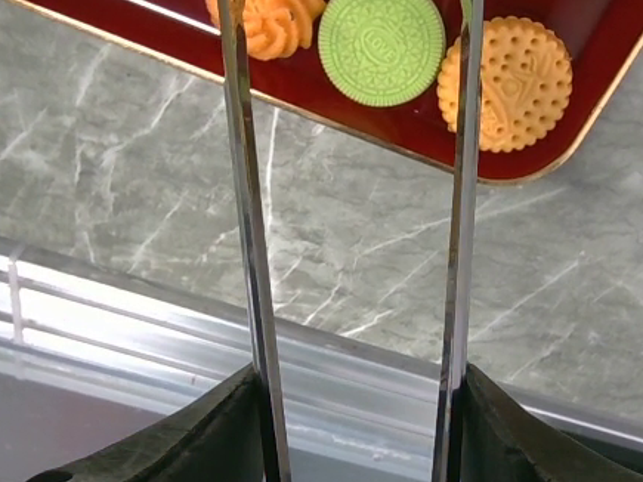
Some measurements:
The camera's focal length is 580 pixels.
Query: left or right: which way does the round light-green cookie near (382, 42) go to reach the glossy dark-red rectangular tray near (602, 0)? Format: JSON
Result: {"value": "right"}
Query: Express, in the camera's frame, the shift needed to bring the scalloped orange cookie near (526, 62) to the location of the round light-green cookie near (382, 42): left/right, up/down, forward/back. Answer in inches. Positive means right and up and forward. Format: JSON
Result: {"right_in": -2.0, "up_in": 0.3, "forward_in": 0.0}
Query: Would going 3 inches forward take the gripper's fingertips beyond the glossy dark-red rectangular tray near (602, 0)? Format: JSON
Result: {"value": false}
